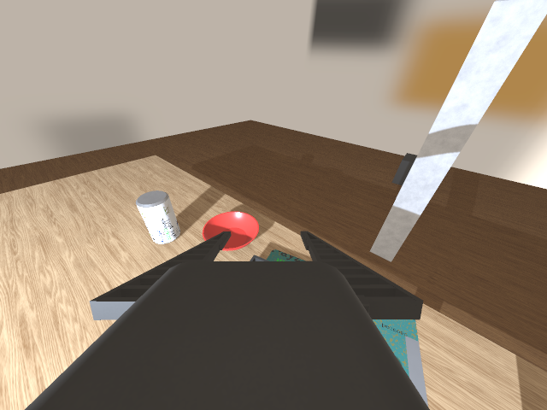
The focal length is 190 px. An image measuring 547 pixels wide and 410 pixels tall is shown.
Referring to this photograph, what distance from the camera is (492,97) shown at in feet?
2.988

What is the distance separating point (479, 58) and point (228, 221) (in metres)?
1.363

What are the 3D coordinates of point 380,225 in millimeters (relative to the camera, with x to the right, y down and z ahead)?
(1144, 223, 2015)

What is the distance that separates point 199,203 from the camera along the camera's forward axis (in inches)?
24.57

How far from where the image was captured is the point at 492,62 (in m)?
0.868

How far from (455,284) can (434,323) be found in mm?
1648

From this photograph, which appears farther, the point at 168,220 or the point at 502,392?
the point at 168,220

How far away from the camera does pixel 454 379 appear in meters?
0.284

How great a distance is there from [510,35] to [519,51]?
0.079m

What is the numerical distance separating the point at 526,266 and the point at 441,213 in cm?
75.8

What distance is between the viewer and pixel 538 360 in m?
1.090

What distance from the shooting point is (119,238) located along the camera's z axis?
48.6cm

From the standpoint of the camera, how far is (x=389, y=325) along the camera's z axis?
1.119 feet

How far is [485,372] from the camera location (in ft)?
0.959

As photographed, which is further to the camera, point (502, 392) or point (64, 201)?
point (64, 201)

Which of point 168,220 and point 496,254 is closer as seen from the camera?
point 168,220

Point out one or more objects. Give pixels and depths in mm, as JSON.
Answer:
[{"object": "bowl", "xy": [234, 224], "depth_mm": 534}, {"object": "can", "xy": [159, 216], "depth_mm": 428}]

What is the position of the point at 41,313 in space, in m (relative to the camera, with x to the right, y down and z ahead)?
(-0.413, 0.192, 0.336)
